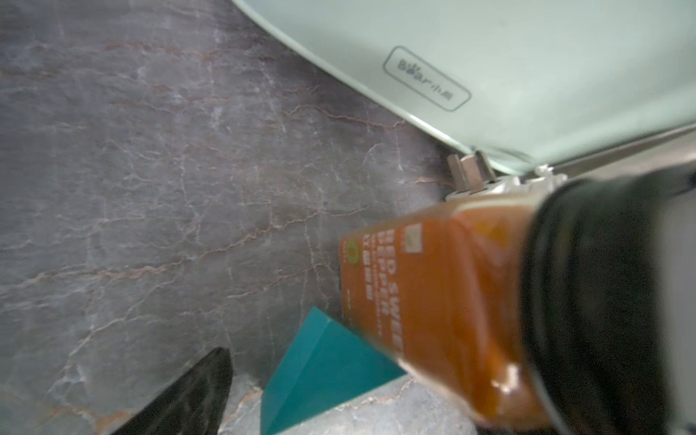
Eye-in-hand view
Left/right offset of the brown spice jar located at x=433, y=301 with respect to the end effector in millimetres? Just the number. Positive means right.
19

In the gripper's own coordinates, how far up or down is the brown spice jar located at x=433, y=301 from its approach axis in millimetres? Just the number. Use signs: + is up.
49

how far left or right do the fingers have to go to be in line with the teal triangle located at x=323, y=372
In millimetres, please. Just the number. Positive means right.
-8

